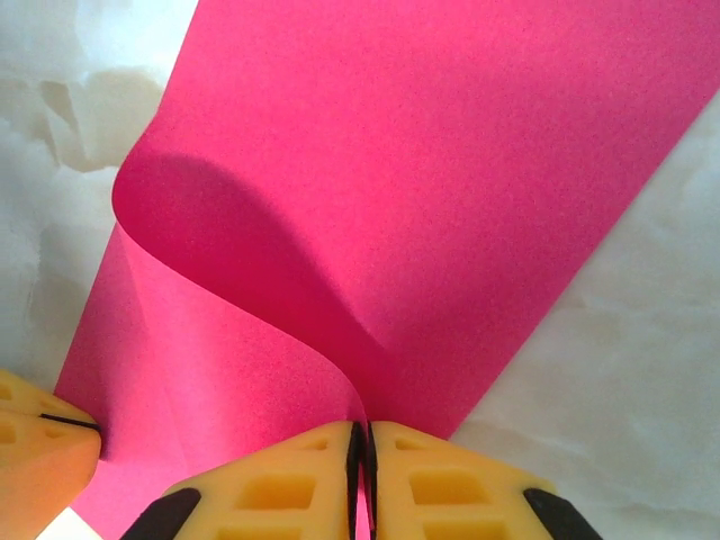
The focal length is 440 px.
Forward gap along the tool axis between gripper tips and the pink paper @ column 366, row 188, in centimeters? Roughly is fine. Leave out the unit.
2
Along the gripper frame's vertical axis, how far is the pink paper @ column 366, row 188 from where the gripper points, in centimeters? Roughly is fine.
up: 5
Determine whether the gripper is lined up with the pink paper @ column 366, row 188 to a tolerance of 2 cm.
nope
